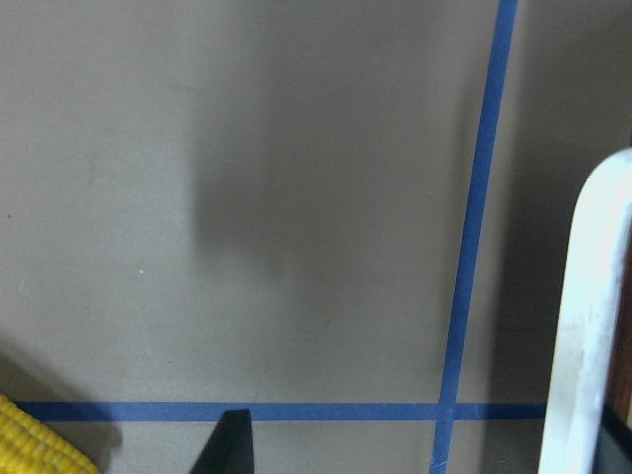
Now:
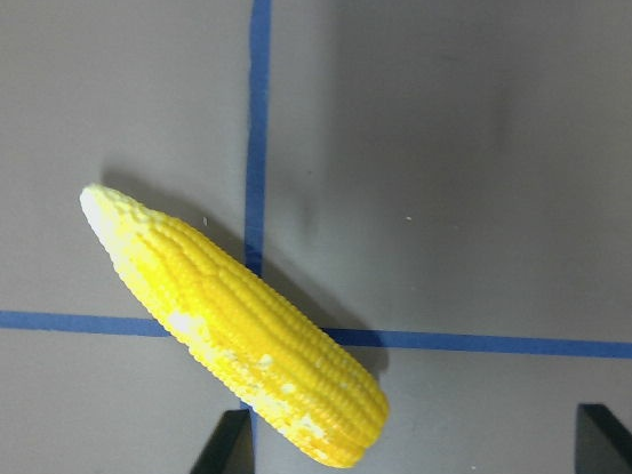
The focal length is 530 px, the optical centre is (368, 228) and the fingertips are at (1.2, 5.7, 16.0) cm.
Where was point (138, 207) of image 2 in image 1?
out of view
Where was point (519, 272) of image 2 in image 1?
[278, 331]
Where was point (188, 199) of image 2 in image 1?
out of view
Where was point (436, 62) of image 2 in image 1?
[174, 94]
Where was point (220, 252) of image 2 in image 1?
out of view
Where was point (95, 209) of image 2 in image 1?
out of view
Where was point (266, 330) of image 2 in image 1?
out of view
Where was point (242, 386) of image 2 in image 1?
out of view
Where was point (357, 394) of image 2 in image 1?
out of view
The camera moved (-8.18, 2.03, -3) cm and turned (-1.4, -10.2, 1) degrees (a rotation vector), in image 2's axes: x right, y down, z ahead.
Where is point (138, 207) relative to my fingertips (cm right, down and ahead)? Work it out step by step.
Same point in image 1: out of view, so can't triangulate
Estimated depth ≈ 25.3 cm
Right of the camera = (x - centre x) × depth / focal length = (138 - 368) × 25.3 / 530 = -11.0 cm
Down from the camera = (y - centre y) × depth / focal length = (207 - 228) × 25.3 / 530 = -1.0 cm
Offset = (right, down, depth) - fingertips = (-11.0, -1.0, 25.3) - (1.2, 5.7, 16.0) = (-12.2, -6.7, 9.3) cm
Would closing now pinch that exact spot? no
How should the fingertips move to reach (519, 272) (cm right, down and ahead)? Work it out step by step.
Same point in image 1: (278, 331)
Lens distortion: small
Corrected for the turn = (278, 331) rotated by (1.4, 10.2, -1) degrees = (375, 317)
Shift in x = 375 - 519 = -144 px
Pixels from centre = 375 - 368 = 7 px
Depth = (focal length × move right - pixels from centre × move ahead) / shift = (530 × (-8.18) - 7 × (-3)) / (-144) = (-4335.4 - (-21)) / (-144) = -4314.4 / (-144) = 30.0 cm
Right of the camera = (x - centre x) × depth / focal length = (519 - 368) × 30.0 / 530 = 8.5 cm
Down from the camera = (y - centre y) × depth / focal length = (272 - 228) × 30.0 / 530 = 2.5 cm
Offset = (right, down, depth) - fingertips = (8.5, 2.5, 30.0) - (1.2, 5.7, 16.0) = (7.3, -3.2, 14.0) cm
Would closing now pinch that exact spot? no
